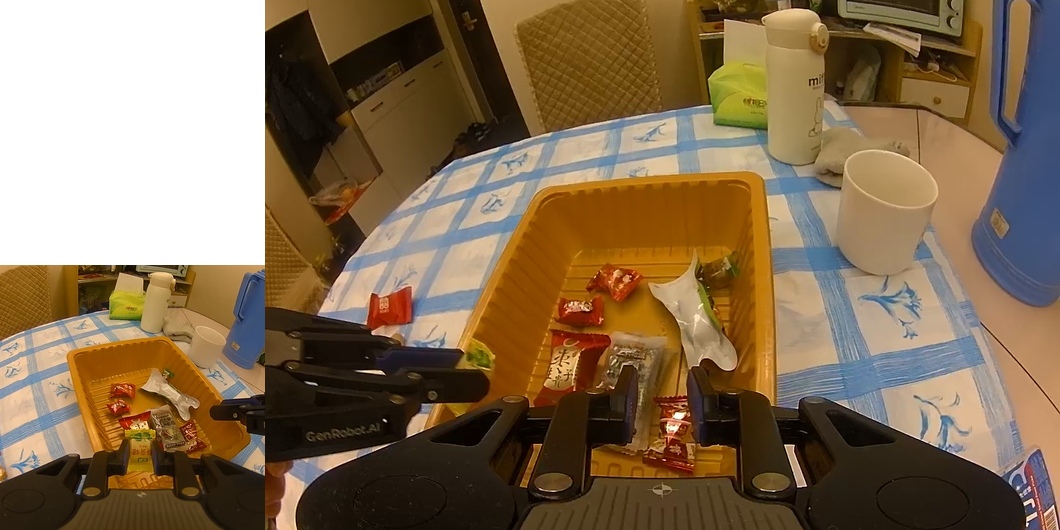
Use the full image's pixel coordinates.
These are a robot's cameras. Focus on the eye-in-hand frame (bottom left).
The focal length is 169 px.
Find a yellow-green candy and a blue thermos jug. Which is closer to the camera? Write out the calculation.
Yellow-green candy: at (140, 451), depth ≈ 14.2 cm
Blue thermos jug: at (258, 315), depth ≈ 33.8 cm
Comparison: 14.2 < 33.8
Answer: yellow-green candy
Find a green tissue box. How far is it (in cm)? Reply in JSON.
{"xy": [126, 308], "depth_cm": 47.5}
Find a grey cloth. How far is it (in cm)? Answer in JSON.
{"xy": [177, 328], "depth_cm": 46.9}
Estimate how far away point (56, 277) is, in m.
0.847
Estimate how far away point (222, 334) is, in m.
0.590
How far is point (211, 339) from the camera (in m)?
0.396
